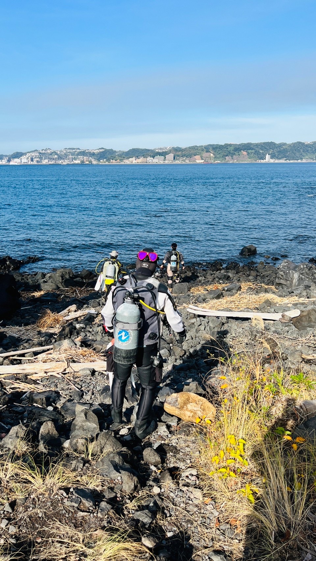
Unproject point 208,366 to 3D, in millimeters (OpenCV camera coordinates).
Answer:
(1015, 1747, 7672)

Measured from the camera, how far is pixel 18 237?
31.0 m

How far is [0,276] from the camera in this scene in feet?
43.5

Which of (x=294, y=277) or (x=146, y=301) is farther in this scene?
(x=294, y=277)

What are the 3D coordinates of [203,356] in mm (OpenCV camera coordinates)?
(999, 1666, 8258)

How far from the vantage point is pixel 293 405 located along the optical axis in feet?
16.7

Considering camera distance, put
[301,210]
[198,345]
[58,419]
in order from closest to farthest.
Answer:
1. [58,419]
2. [198,345]
3. [301,210]

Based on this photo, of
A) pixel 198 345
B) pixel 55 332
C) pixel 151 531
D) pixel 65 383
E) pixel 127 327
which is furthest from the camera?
pixel 55 332

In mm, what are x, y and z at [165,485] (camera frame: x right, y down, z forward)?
(81, 2343, 4324)

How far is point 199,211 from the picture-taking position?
4484 cm

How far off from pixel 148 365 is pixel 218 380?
2174 mm

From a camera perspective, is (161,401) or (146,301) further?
(161,401)

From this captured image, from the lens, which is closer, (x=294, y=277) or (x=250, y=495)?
(x=250, y=495)

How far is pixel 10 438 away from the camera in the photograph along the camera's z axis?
183 inches

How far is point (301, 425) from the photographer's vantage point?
4652 millimetres

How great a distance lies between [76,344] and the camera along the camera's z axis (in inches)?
338

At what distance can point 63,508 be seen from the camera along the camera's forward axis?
377 centimetres

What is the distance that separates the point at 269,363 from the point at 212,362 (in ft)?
4.29

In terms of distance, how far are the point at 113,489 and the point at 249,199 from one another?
58397mm

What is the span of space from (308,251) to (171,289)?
15472 millimetres

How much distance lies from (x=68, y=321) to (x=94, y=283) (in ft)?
22.2

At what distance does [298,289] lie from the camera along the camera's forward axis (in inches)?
533

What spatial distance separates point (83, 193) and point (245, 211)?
35.8 m
